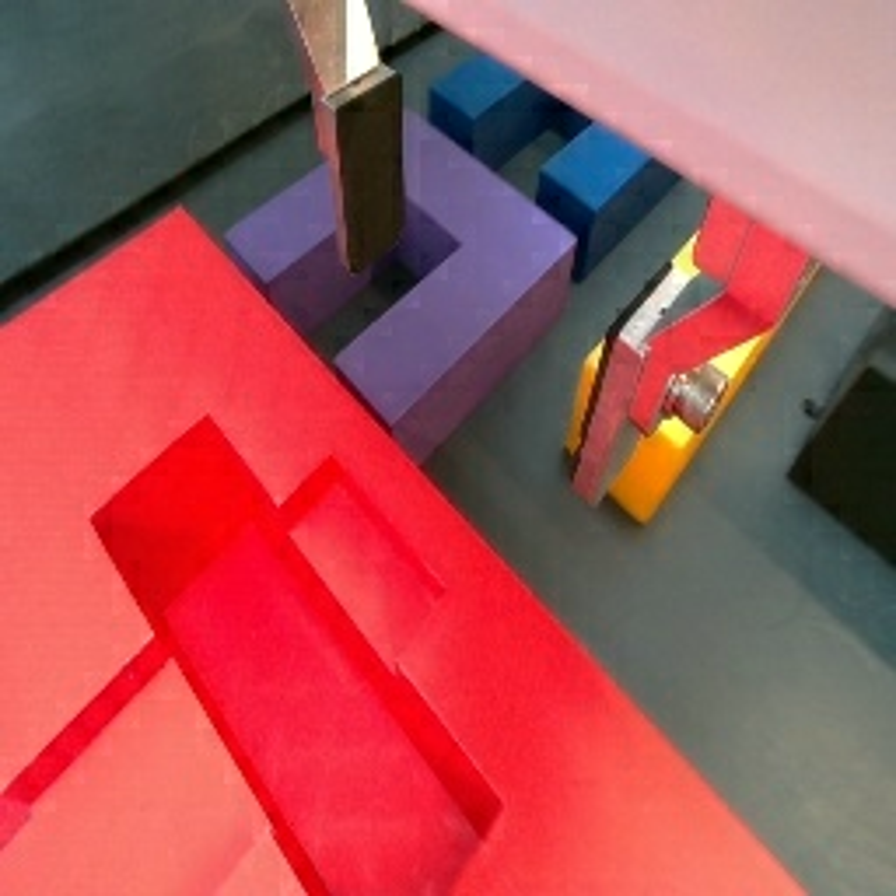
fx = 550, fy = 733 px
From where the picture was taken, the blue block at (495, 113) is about 26.2cm away.
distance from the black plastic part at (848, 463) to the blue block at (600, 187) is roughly 12.1cm
